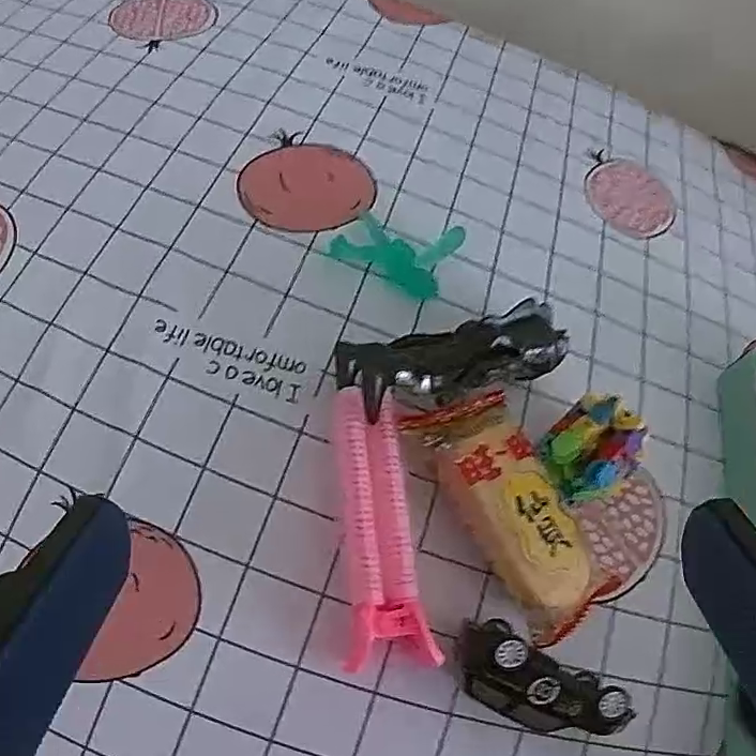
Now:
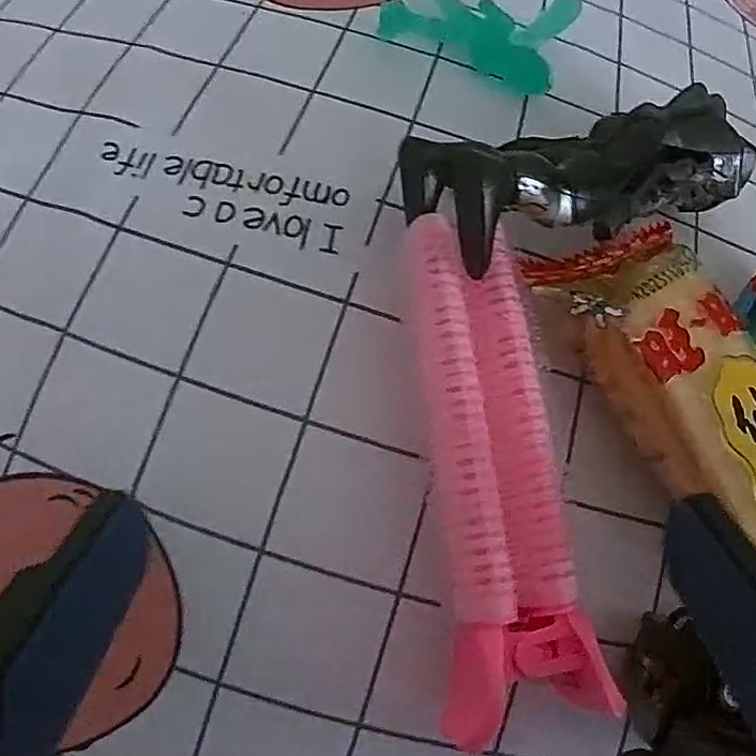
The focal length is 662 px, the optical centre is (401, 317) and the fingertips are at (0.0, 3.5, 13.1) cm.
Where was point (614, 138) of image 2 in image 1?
[464, 340]
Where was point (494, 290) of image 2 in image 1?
[381, 431]
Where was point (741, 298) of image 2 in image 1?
[543, 436]
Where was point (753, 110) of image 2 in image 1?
[592, 300]
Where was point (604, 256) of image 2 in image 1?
[453, 411]
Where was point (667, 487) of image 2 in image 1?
[479, 546]
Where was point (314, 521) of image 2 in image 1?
[277, 552]
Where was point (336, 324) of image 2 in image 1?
[294, 444]
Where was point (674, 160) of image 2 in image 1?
[495, 356]
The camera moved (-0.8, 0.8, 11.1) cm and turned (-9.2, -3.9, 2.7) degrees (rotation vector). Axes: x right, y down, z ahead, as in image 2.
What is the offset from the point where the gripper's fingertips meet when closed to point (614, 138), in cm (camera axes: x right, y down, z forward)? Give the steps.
Same point in image 1: (464, 340)
Lens distortion: too large to triangulate
Depth ≈ 15.0 cm
Right of the camera ≈ 5.1 cm
Down from the camera ≈ -4.3 cm
From the fingertips = (right, down, depth) - fingertips = (5.1, -4.3, 15.0) - (0.0, 3.5, 13.1) = (5.1, -7.8, 1.9) cm
Between the fingers? no
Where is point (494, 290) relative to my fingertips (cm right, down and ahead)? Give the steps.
Same point in image 1: (381, 431)
Lens distortion: small
With the camera's turn undone = (381, 431) rotated by (9.2, 3.9, -2.7) degrees = (429, 323)
Shift in x = 429 - 494 = -65 px
Pixels from centre = 429 - 401 = 28 px
Depth = (focal length · move right - pixels from centre · move ahead) / shift = (662 · (-0.8) - 28 · 11.1) / (-65) = (-529.6 - 310.8) / (-65) = -840.4 / (-65) = 12.9 cm
Right of the camera = (x - centre x) · depth / focal length = (494 - 401) · 12.9 / 662 = 1.8 cm
Down from the camera = (y - centre y) · depth / focal length = (290 - 317) · 12.9 / 662 = -0.5 cm
From the fingertips = (right, down, depth) - fingertips = (1.8, -0.5, 12.9) - (0.0, 3.5, 13.1) = (1.8, -4.0, -0.2) cm
Between the fingers? no
